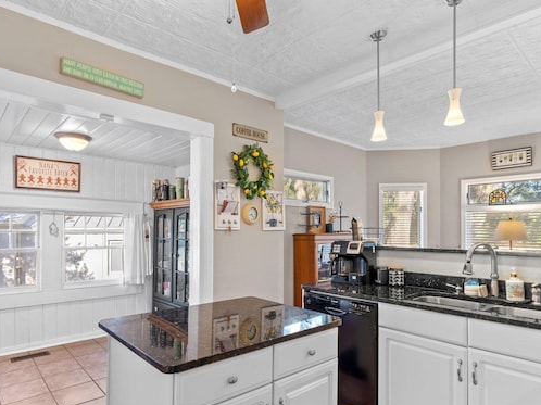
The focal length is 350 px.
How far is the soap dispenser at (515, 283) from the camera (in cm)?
212.9
